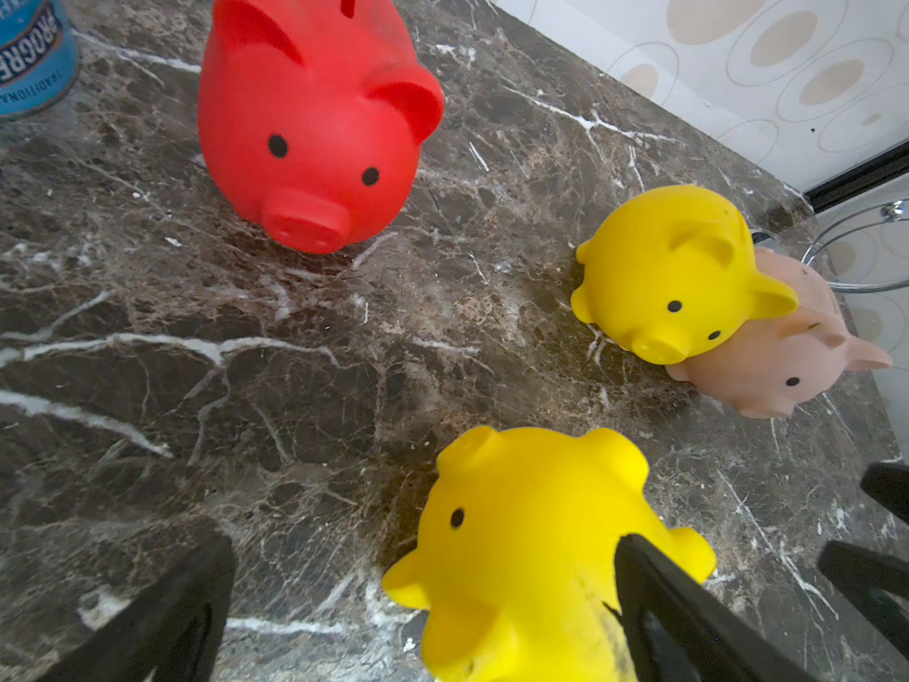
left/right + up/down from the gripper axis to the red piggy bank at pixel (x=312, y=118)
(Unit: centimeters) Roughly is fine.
left by 4 centimeters; up by 9 centimeters
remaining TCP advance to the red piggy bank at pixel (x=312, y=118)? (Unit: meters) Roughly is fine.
approximately 0.10 meters
